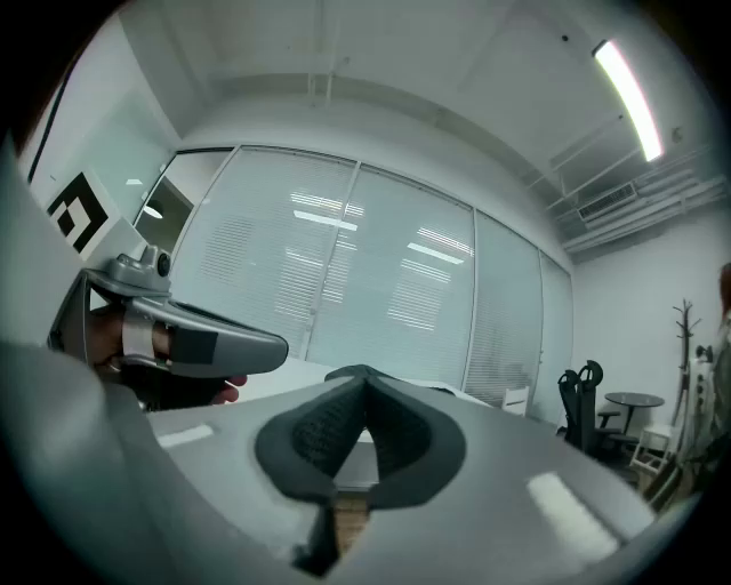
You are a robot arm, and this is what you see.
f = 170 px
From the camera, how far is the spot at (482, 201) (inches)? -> 56.6
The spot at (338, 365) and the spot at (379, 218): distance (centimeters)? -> 100.0
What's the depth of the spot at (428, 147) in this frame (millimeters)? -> 1444
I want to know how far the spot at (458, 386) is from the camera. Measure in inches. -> 41.9
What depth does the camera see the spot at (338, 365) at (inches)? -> 37.2
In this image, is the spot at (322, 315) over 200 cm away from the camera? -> No
